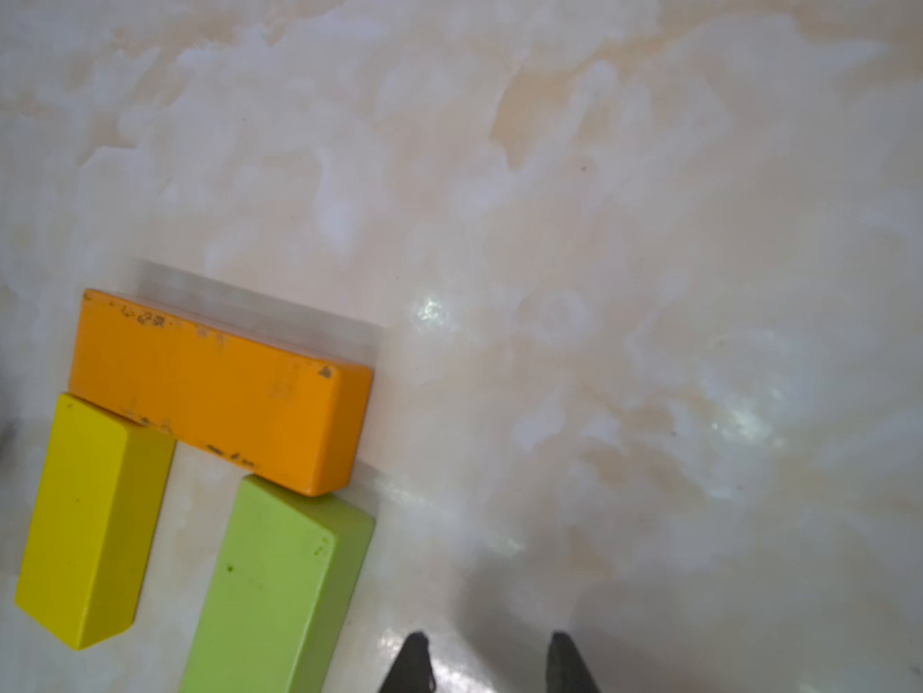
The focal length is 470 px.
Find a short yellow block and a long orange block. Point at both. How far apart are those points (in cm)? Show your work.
Short yellow block: at (108, 460), depth ≈ 12.4 cm
Long orange block: at (253, 402), depth ≈ 11.0 cm
Gap in the image plane ≈ 4.8 cm
Depth gap = 12.4 − 11.0 = 1.4 cm
Straight-line distance = √(gap in the image plane² + depth gap²) = √(4.8² + 1.4²) = 5.0 cm
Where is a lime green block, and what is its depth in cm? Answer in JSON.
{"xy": [294, 544], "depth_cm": 10.5}
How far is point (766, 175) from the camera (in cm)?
9.1
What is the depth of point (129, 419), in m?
0.127
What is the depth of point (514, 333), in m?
0.106
